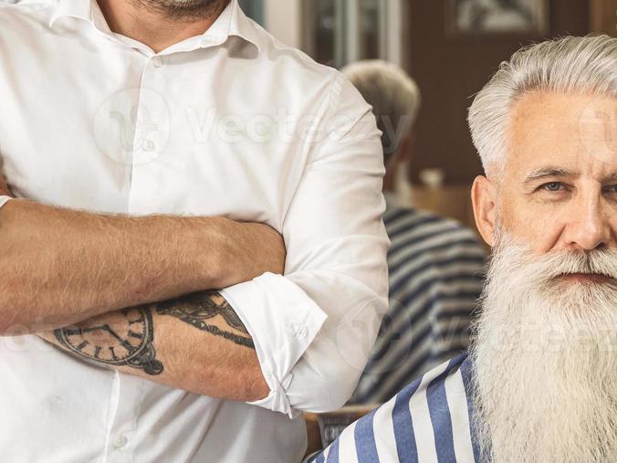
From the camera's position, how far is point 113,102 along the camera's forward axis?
1.64m

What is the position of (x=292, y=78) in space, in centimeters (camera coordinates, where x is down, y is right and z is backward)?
(-22, -2, -169)

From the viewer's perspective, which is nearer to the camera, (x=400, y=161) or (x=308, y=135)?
(x=308, y=135)

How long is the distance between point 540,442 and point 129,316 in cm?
55

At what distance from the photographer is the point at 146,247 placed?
4.86ft

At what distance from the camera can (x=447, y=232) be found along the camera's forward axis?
2925mm

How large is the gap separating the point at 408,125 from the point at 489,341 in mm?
1597

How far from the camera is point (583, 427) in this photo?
1.52 meters

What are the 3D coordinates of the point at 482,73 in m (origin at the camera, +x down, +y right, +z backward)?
(-0.96, 1.05, -6.98)

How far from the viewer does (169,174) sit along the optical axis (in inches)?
63.6

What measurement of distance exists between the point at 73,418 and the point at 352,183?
479mm

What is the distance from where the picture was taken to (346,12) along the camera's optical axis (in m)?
6.08

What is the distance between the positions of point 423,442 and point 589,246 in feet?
1.11

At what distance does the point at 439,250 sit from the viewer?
9.46 ft

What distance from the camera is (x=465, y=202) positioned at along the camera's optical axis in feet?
18.7

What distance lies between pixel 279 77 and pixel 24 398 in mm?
558

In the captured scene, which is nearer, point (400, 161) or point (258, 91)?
point (258, 91)

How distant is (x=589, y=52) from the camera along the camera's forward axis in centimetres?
162

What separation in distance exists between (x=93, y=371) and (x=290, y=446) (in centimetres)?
32

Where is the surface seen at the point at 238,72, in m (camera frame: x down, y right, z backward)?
(-0.23, -0.10, -1.69)
